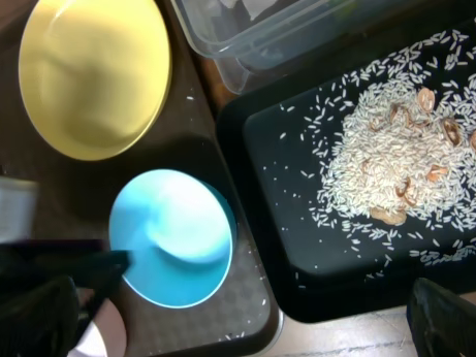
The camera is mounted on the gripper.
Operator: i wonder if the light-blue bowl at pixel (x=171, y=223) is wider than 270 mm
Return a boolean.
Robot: false
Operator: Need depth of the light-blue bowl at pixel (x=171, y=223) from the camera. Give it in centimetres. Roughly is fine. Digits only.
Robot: 33
